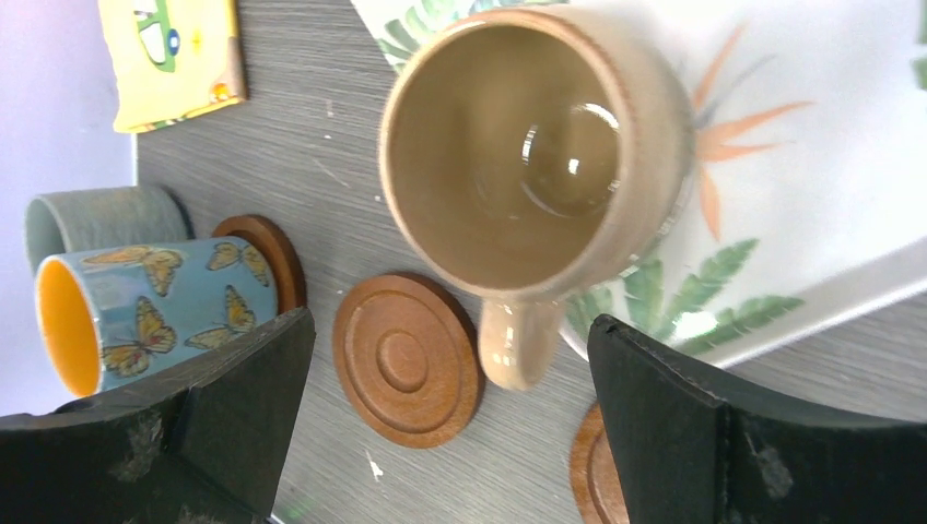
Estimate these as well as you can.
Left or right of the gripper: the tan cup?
Right

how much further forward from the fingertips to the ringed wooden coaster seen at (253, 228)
Around 6.2 inches

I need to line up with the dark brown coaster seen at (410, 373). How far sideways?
Left 1.0 inches

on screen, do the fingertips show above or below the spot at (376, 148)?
Below

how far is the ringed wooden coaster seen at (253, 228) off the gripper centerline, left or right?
Left 5.7 inches

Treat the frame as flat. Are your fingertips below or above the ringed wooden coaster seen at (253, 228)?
Below

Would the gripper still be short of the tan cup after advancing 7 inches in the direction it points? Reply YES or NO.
NO

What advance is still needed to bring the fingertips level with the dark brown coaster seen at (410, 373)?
Around 2.1 inches

